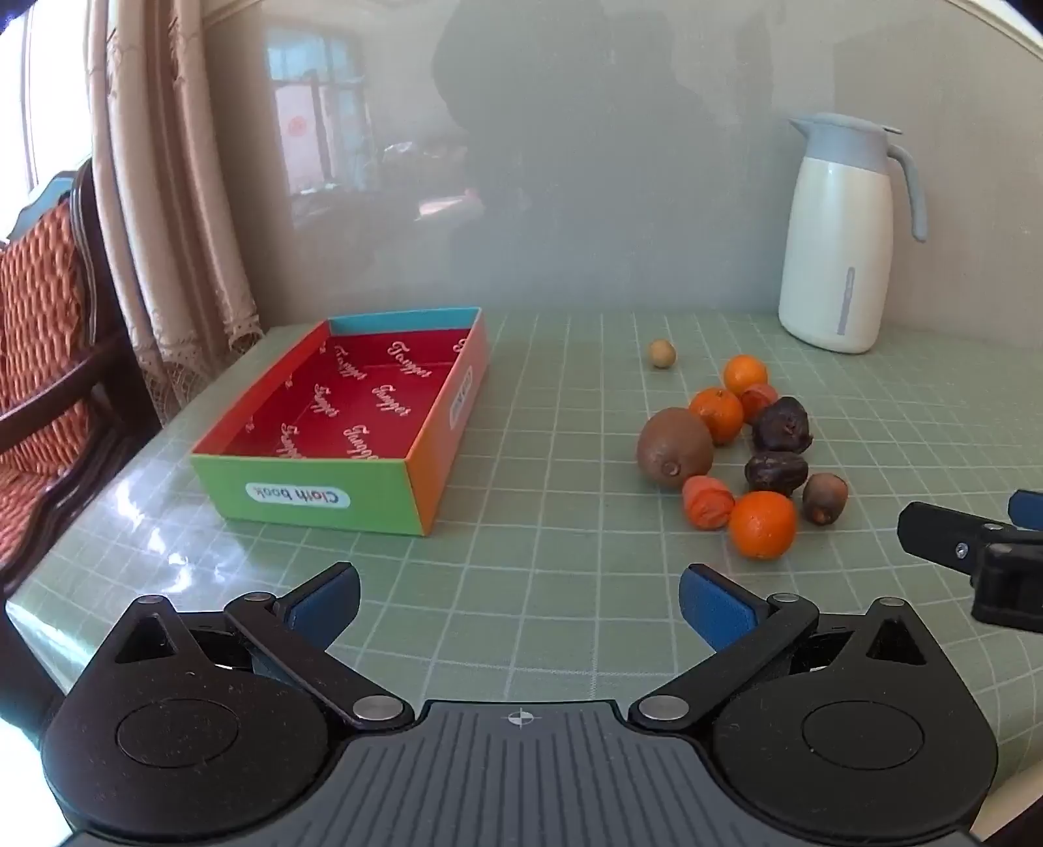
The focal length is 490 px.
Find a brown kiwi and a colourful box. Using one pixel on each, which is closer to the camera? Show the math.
Brown kiwi: pixel (675, 445), depth ≈ 28.4 cm
Colourful box: pixel (345, 436), depth ≈ 38.0 cm
Compare the depths: 28.4 < 38.0
Closer to the camera: brown kiwi
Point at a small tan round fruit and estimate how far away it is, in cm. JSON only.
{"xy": [660, 351], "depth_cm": 42.9}
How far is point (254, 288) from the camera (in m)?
0.658
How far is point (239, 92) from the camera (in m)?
0.471
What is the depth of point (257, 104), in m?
0.483
